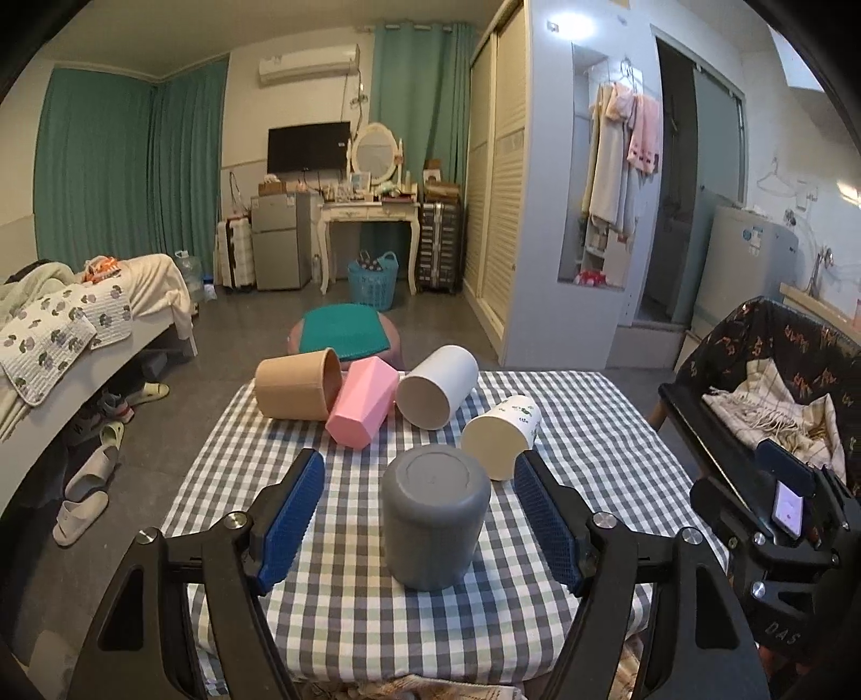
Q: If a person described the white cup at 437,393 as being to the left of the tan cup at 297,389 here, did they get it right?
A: No.
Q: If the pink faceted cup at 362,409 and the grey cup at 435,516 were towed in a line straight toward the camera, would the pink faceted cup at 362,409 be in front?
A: No.
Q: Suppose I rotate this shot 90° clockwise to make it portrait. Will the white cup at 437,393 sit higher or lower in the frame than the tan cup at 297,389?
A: Lower.
